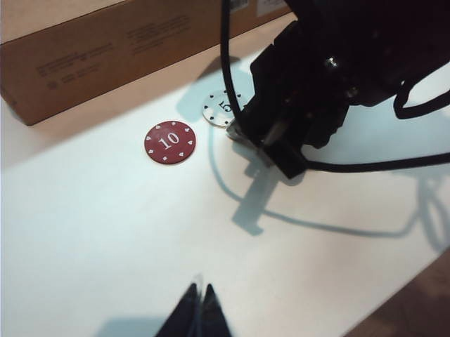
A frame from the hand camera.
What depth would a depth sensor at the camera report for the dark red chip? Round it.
Around 24 centimeters
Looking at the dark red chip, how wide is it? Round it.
Around 4 centimeters
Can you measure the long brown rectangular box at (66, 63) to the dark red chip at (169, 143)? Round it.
Around 9 centimeters
